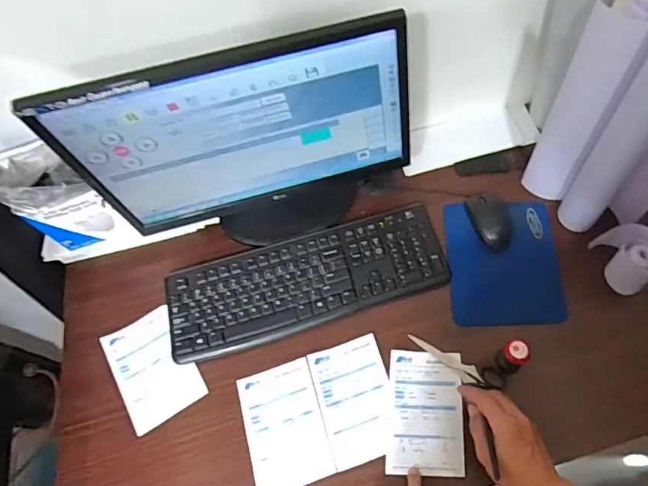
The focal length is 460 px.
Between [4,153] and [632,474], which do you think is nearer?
[4,153]

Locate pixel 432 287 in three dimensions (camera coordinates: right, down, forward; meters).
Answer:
(0.173, 0.071, 0.705)

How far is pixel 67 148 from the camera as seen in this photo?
0.59 meters

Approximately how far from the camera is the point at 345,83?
0.58m

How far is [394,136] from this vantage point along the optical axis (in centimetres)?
67.7

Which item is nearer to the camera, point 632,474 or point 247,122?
point 247,122

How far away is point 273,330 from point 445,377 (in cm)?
26.9

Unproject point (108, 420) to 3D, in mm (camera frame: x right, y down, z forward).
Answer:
(-299, 251, 706)

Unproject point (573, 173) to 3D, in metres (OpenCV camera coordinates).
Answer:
(0.382, -0.107, 0.649)

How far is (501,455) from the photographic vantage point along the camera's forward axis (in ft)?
1.70

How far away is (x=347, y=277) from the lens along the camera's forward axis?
733 millimetres

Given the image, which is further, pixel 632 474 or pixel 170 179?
pixel 632 474

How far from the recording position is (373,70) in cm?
56.7

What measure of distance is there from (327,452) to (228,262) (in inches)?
13.27

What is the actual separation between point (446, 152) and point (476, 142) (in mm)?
57

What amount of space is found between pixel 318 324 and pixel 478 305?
251 mm

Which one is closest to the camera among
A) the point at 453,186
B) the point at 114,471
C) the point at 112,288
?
the point at 114,471

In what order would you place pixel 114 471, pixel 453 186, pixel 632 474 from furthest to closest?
pixel 632 474
pixel 453 186
pixel 114 471

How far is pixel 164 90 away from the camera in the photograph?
0.55 metres

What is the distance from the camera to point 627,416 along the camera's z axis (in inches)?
24.99

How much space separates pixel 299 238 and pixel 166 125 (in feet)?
0.92

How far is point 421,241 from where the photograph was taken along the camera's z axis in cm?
73.5

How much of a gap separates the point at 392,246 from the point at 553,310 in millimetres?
270
